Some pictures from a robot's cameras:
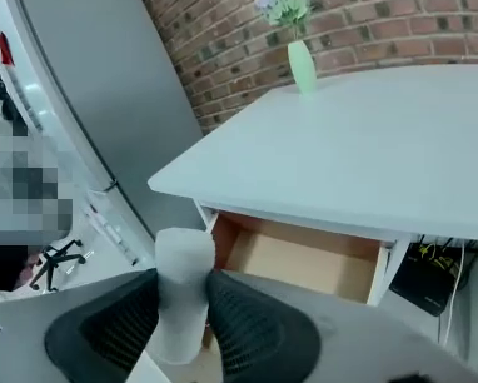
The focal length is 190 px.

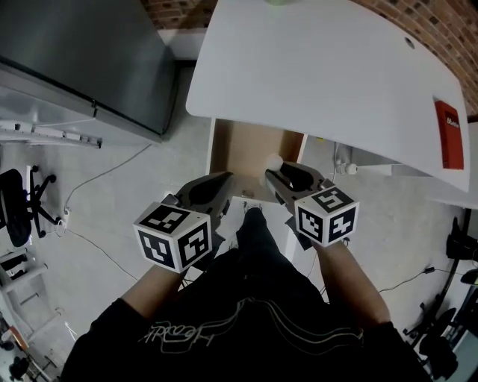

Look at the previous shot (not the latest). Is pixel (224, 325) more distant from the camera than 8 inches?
No.
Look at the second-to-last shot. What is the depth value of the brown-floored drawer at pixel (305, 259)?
15.3 inches.
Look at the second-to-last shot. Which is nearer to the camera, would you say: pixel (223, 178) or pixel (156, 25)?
Pixel (223, 178).
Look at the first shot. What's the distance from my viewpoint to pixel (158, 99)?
27.4 inches.
